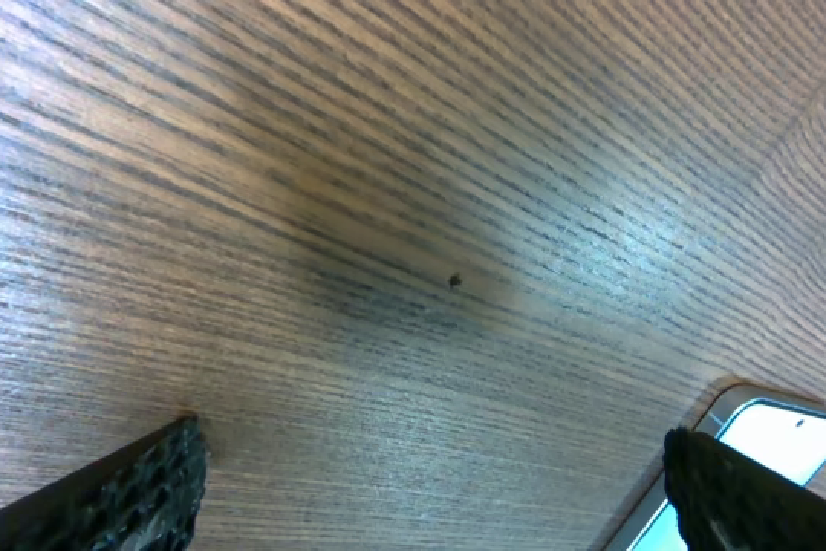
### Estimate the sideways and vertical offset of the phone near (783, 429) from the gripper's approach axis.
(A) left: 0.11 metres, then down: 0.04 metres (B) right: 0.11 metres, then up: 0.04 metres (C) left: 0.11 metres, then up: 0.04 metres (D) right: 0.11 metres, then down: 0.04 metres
(D)

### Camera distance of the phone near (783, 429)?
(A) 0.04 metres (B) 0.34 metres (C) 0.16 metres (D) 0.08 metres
(C)

